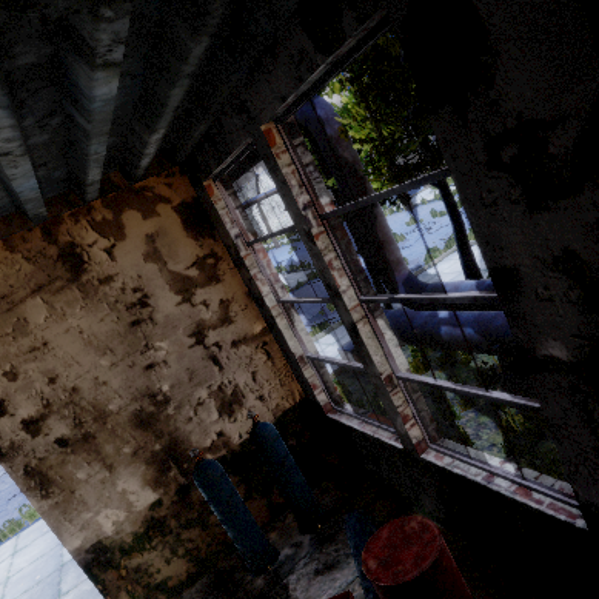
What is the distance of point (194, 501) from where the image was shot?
6031 mm

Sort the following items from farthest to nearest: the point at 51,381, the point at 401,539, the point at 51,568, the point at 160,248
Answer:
the point at 51,568, the point at 160,248, the point at 51,381, the point at 401,539

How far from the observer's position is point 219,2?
2346mm

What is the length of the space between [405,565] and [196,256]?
415 centimetres

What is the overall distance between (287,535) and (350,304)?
11.5 feet

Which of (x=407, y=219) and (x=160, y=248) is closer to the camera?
(x=160, y=248)

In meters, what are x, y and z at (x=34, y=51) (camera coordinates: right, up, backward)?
(-1.18, 1.11, -2.41)

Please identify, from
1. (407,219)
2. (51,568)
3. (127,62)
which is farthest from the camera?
(407,219)

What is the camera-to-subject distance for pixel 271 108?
3.61 meters

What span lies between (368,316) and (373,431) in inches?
67.2

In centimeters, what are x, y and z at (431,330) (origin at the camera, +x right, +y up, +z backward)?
(197, -47, -711)

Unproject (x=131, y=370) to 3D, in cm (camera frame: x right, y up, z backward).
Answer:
(-189, -83, -579)

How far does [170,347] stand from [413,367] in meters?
4.45

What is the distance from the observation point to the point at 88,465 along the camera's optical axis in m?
5.59

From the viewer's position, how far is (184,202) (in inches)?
238

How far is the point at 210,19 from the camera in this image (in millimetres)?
2477

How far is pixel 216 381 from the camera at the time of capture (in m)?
6.16

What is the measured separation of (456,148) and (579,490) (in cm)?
211

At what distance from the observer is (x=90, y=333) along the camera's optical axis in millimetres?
5630

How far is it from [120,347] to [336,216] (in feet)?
10.1

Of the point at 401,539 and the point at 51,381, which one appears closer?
the point at 401,539

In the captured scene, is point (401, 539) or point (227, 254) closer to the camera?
point (401, 539)

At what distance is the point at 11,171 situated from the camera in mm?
3337
